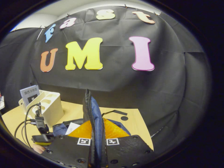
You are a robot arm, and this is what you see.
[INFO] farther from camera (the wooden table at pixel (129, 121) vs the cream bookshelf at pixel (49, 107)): The wooden table.
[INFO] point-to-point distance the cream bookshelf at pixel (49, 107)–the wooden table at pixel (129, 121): 51.1 cm.
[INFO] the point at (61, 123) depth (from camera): 34.7 cm.
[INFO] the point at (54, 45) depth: 55.7 cm.
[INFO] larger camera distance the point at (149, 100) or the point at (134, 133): The point at (149, 100).
